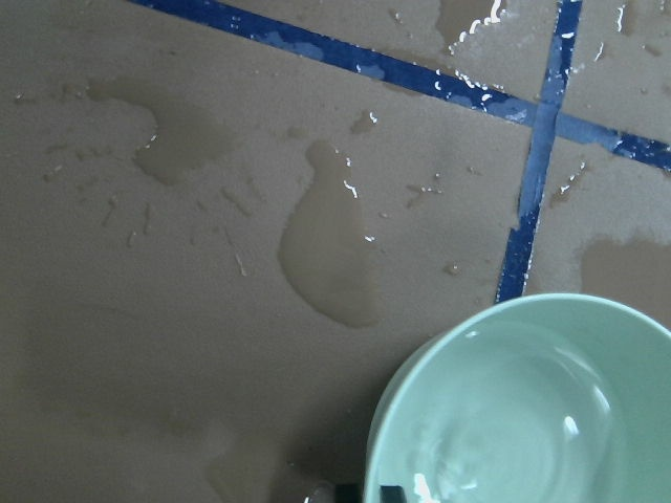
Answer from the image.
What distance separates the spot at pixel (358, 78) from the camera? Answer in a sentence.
The photo places the spot at pixel (358, 78) at a depth of 0.183m.
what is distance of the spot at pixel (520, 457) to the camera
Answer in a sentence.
The estimated depth of the spot at pixel (520, 457) from the camera is 0.180m.
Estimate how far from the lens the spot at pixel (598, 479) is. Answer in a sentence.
From the lens, the spot at pixel (598, 479) is about 0.181m away.
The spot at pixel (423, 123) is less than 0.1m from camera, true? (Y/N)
N
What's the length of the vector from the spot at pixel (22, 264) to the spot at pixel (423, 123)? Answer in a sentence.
The spot at pixel (423, 123) lies at a distance from the spot at pixel (22, 264) of about 0.150m.
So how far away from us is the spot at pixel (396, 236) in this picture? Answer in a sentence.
The estimated depth of the spot at pixel (396, 236) from the camera is 0.182m.
